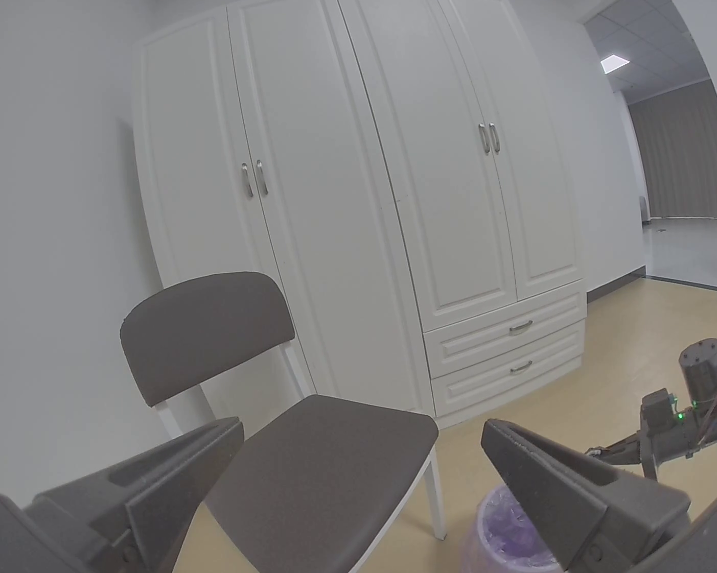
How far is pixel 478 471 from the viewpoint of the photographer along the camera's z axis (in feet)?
2.340

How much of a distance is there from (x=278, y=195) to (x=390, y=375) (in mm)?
691

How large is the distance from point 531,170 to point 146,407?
1647 millimetres

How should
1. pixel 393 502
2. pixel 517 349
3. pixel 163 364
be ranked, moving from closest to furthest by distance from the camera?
pixel 393 502
pixel 163 364
pixel 517 349

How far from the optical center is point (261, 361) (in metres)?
0.817

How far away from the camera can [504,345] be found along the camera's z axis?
0.922 metres

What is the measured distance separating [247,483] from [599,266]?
2.391 m

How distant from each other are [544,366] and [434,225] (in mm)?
794

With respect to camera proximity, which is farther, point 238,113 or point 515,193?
point 515,193

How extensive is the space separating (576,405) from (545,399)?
0.136 metres

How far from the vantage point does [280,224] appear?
76.9 cm

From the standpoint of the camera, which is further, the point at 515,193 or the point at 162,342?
the point at 515,193

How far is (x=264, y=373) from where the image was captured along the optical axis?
82.3 centimetres

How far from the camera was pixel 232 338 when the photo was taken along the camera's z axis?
54.0 centimetres

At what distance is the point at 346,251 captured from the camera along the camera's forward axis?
0.806 m

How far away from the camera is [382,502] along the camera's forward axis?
12.21 inches

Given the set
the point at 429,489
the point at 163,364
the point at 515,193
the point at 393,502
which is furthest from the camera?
the point at 515,193

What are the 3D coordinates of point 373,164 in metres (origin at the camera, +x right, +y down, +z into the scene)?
(0.047, -0.377, 0.776)

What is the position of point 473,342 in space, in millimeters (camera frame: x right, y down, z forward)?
(417, 201, 902)

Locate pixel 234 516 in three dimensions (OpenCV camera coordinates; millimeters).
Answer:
(-199, 365, 309)

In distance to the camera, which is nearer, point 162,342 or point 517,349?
point 162,342

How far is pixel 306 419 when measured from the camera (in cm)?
55.7

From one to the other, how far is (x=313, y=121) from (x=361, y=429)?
84.3 centimetres
